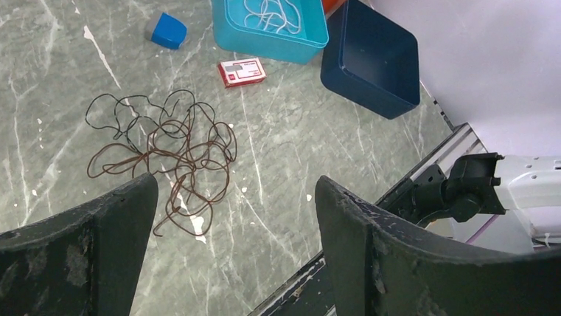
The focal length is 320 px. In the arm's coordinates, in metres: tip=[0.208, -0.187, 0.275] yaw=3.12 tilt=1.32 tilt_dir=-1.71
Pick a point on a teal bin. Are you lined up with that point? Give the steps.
Teal bin: at (241, 38)
Going straight down, the gripper lands at: (145, 235)
Error right in the image ≈ 0.095 m
Error up in the image ≈ 0.291 m
Image right, in the arm's axes = (cos(yaw), sin(yaw)) = (cos(3.12), sin(3.12)) = (-1.000, 0.022)
Image up, in the arm's axes = (-sin(yaw), cos(yaw)) = (-0.022, -1.000)
Move = error right · image right + error up · image up = 0.095 · (-1.000, 0.022) + 0.291 · (-0.022, -1.000) = (-0.101, -0.289) m
New position = tip + move = (0.208, -0.187) + (-0.101, -0.289) = (0.107, -0.476) m
Distance to move = √((-0.101)² + (-0.289)²) = 0.306 m
Lined up (within 0.02 m)? 0.306 ≥ 0.02, so no
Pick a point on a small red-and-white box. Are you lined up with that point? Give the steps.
Small red-and-white box: at (241, 71)
Going straight down, the gripper lands at: (145, 235)
Error right in the image ≈ 0.105 m
Error up in the image ≈ 0.246 m
Image right, in the arm's axes = (cos(yaw), sin(yaw)) = (cos(3.12), sin(3.12)) = (-1.000, 0.022)
Image up, in the arm's axes = (-sin(yaw), cos(yaw)) = (-0.022, -1.000)
Move = error right · image right + error up · image up = 0.105 · (-1.000, 0.022) + 0.246 · (-0.022, -1.000) = (-0.110, -0.244) m
New position = tip + move = (0.208, -0.187) + (-0.110, -0.244) = (0.098, -0.431) m
Distance to move = √((-0.110)² + (-0.244)²) = 0.268 m
Lined up (within 0.02 m)? 0.268 ≥ 0.02, so no
